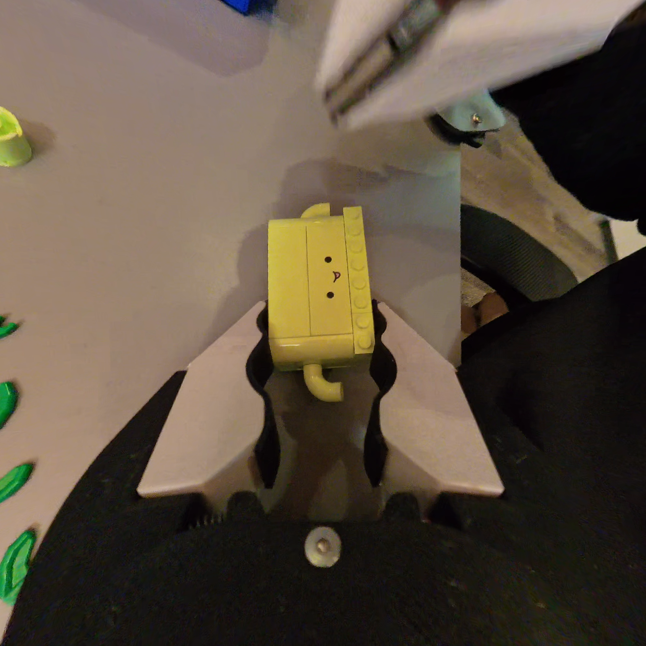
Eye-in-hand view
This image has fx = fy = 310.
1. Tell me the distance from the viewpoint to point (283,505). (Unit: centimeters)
About 12.8 cm.
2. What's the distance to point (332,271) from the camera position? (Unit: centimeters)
About 12.5 cm.
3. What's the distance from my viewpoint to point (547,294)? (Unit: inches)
About 13.0 in.
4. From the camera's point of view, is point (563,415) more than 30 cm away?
No.
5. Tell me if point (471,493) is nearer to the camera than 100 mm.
Yes.
